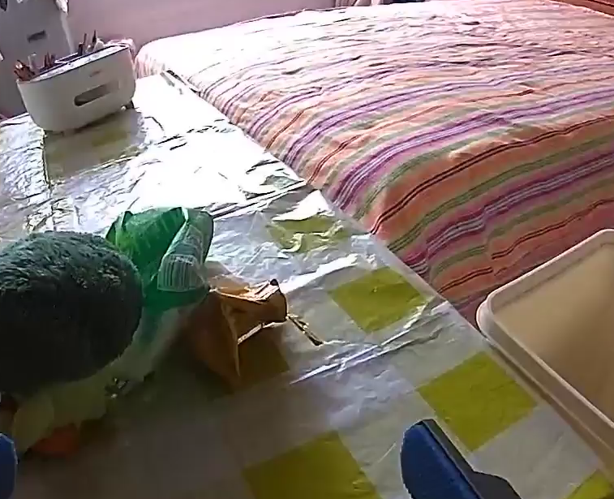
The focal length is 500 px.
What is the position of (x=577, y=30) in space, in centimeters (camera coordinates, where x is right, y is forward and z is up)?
(95.2, 139.5, 74.0)

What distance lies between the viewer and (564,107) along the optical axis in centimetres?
69.7

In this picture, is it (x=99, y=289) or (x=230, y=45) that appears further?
(x=230, y=45)

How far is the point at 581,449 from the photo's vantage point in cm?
23.6

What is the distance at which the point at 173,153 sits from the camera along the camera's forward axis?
0.638 metres

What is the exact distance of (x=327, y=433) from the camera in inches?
10.43

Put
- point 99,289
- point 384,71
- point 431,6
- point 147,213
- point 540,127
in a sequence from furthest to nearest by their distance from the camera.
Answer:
1. point 431,6
2. point 384,71
3. point 540,127
4. point 147,213
5. point 99,289

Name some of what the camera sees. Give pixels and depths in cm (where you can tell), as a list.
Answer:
- green plush toy (54, 305): 20.2 cm
- cream plastic bin (613, 337): 42.1 cm
- crumpled yellow snack wrapper (240, 325): 29.6 cm
- green-and-white plastic bag (167, 247)

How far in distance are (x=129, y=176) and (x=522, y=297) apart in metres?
0.472

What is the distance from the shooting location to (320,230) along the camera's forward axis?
44.4 centimetres

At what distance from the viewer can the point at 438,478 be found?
0.294 ft

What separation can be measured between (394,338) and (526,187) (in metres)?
0.374

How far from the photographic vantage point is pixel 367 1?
277.9 cm

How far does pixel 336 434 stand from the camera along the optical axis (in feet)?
0.865

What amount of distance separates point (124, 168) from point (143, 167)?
0.089 ft

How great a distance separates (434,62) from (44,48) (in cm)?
177.8

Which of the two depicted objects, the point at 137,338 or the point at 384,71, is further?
the point at 384,71

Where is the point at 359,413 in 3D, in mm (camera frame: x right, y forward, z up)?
(33, 276, -93)
